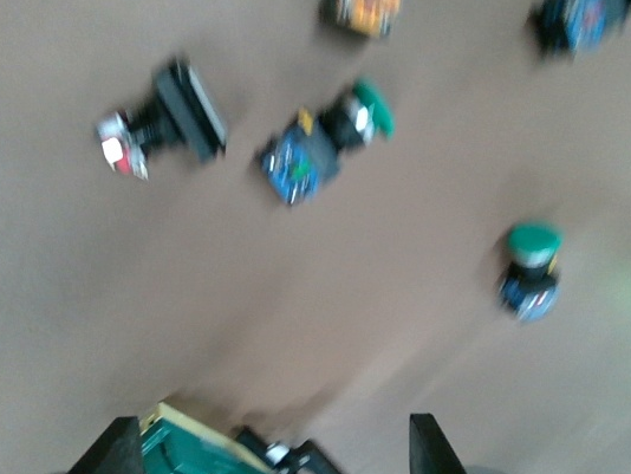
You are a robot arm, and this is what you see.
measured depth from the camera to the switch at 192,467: 31.1 cm
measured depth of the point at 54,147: 24.4 cm
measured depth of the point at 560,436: 52.9 cm
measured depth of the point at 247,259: 30.8 cm
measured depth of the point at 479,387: 44.3 cm
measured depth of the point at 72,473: 11.2 cm
